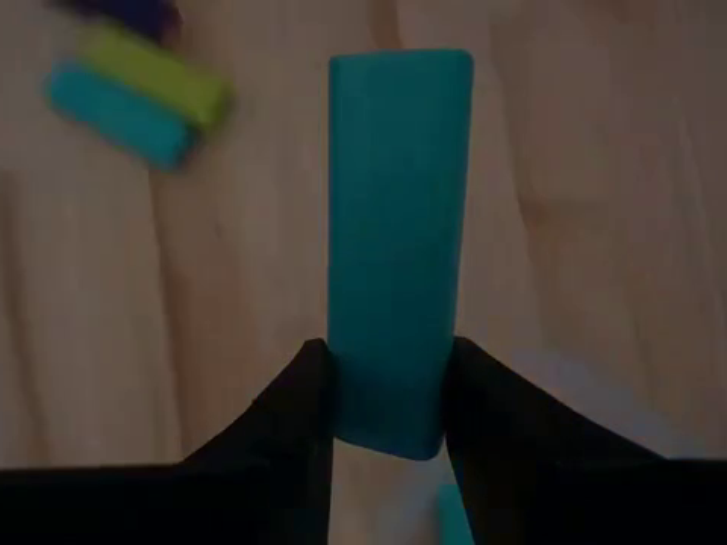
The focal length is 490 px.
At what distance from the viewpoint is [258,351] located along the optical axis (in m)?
0.239

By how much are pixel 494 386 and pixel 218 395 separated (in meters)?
0.186

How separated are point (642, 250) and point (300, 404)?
232 millimetres

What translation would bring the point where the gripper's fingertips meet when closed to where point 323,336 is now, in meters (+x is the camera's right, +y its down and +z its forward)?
(-0.026, 0.012, 0.130)

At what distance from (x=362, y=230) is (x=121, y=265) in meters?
0.198

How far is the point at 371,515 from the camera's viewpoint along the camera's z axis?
0.233m

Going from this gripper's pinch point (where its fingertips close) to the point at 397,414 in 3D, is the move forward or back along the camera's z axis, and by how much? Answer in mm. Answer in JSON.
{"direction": "back", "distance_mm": 19}

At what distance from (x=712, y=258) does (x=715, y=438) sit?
8.8 cm

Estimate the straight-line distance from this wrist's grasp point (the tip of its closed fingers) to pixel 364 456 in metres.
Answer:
0.144

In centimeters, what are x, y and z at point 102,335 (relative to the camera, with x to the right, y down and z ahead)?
(-13.0, 3.1, 23.7)

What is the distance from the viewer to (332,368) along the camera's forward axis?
9.2 centimetres

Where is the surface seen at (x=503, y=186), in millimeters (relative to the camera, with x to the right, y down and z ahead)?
(70, -43, 249)

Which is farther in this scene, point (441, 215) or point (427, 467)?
point (427, 467)

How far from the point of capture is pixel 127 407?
0.235 meters

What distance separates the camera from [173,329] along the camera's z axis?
0.783 feet

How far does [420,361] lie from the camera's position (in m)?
0.087

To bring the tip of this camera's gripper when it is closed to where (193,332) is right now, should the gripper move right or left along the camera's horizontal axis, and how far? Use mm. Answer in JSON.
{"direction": "left", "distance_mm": 90}

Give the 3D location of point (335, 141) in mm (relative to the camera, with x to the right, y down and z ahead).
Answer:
(-5, -21, 81)

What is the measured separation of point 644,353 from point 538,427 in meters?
0.212

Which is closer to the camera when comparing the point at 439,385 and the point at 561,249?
the point at 439,385

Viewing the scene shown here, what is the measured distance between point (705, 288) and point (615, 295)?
0.045 meters

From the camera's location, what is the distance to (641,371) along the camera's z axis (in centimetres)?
24.3

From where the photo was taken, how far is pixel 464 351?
0.316 ft

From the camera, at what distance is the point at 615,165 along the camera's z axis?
25.2 centimetres
